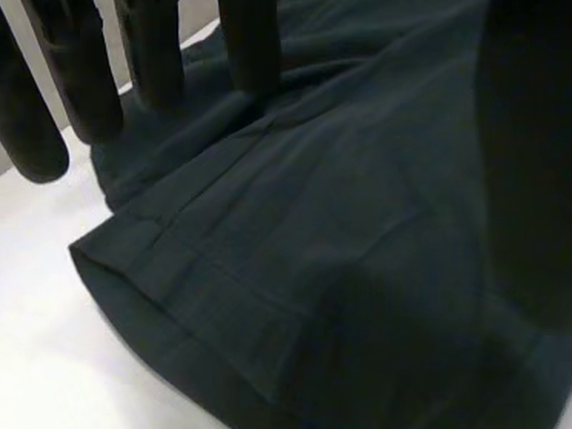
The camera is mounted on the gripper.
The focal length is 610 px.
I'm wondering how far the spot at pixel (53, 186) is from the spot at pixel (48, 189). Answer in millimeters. roughly 6 millimeters
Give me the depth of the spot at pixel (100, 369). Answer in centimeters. roughly 29 centimeters
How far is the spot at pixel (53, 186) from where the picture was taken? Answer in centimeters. roughly 56 centimeters
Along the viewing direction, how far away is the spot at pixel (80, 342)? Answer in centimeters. roughly 32 centimeters
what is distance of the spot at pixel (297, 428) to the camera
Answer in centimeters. roughly 21 centimeters
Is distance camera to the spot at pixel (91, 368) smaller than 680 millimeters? yes
